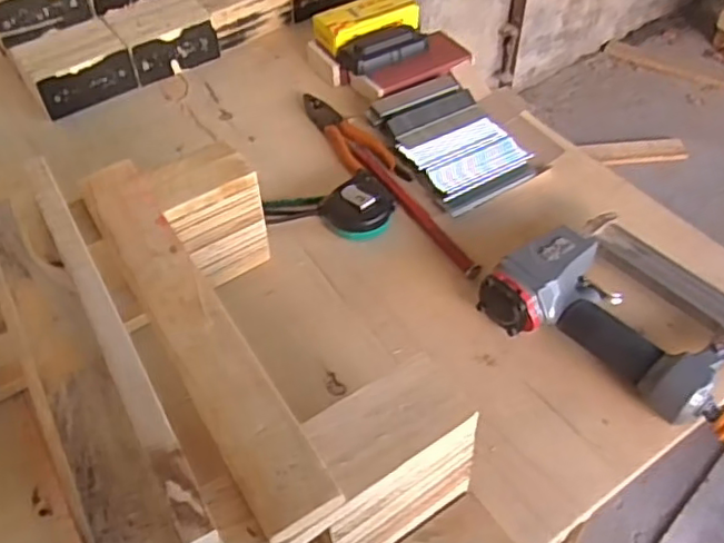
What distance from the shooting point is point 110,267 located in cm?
51.9

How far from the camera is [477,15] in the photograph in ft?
5.093

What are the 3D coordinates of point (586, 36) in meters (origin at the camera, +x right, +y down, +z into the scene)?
(0.569, -0.597, 1.778)

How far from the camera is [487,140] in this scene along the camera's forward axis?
2.557 feet

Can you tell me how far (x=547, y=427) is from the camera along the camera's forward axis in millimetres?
583

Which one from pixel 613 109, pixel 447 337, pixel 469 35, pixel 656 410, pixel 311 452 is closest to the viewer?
pixel 311 452

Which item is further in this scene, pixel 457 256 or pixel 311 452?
pixel 457 256

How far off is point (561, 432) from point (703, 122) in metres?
1.352

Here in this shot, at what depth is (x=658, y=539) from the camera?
43.51 inches

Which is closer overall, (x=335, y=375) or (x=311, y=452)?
(x=311, y=452)

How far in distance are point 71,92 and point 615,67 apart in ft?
4.728

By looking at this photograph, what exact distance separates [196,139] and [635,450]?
0.574 metres

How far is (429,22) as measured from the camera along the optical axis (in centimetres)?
150.1

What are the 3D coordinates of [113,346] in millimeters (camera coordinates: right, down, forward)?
(-151, 46, 422)

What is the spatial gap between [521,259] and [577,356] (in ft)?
0.329

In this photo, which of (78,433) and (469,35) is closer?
(78,433)

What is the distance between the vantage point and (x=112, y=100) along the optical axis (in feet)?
2.884

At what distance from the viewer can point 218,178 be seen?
603mm

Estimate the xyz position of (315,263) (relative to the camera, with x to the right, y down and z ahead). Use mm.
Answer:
(-46, -8, 692)

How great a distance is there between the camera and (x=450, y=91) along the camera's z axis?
0.836 m

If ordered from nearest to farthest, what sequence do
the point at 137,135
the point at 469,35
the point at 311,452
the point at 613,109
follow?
the point at 311,452
the point at 137,135
the point at 469,35
the point at 613,109

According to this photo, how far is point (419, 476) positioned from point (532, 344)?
214 millimetres

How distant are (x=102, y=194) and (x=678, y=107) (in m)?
1.548
